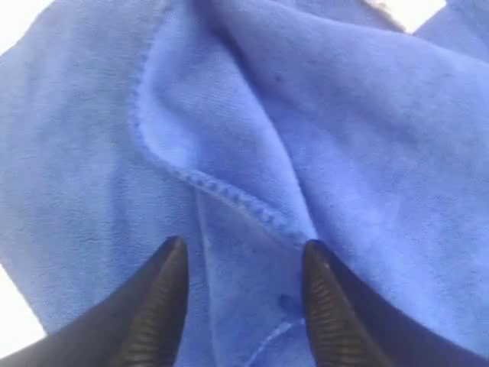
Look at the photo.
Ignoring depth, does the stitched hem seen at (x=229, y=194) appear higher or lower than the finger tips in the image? higher
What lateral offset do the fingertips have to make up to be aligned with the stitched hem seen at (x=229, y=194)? 4 mm to the left
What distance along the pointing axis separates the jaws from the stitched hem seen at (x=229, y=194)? 30 mm
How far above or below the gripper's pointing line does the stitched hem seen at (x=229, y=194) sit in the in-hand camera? 12 mm up
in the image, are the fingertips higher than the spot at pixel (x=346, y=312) yes
